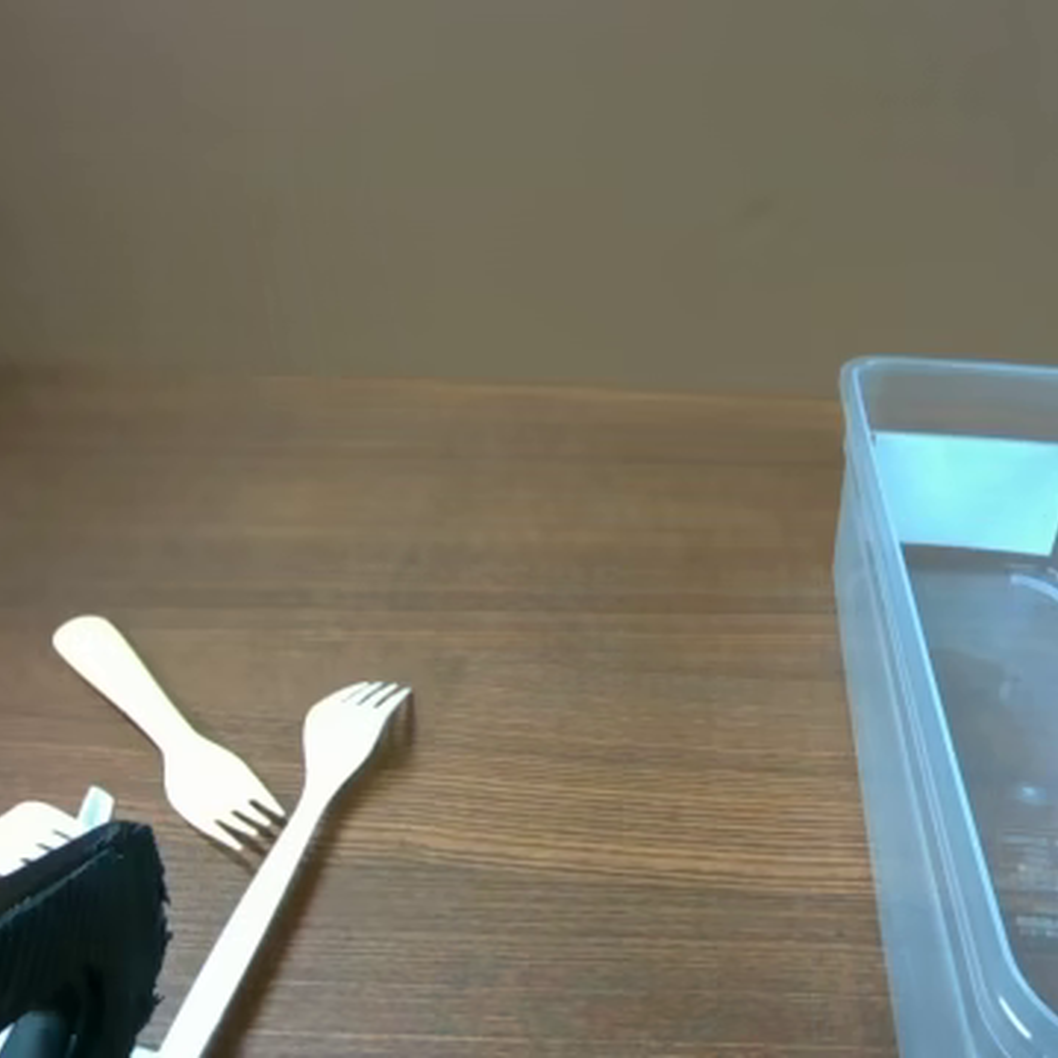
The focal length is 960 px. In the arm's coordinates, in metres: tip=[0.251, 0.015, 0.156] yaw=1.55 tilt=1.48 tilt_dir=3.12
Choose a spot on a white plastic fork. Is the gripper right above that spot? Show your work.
White plastic fork: pixel (345, 721)
Going straight down, the gripper lands: below the picture
Offset right in the picture ≈ -0.094 m
Offset up in the picture ≈ 0.186 m
Picture right, in the arm's axes = (cos(yaw), sin(yaw)) = (cos(1.55), sin(1.55)) = (0.021, 1.000)
Picture up, in the arm's axes = (-sin(yaw), cos(yaw)) = (-1.000, 0.021)
Move = offset right · picture right + offset up · picture up = -0.094 · (0.021, 1.000) + 0.186 · (-1.000, 0.021) = (-0.188, -0.090) m
Goal = tip + move = (0.251, 0.015) + (-0.188, -0.090) = (0.063, -0.075) m
Length of the move = √((-0.188)² + (-0.090)²) = 0.208 m
Lined up (within 0.02 m)? 0.208 ≥ 0.02, so no
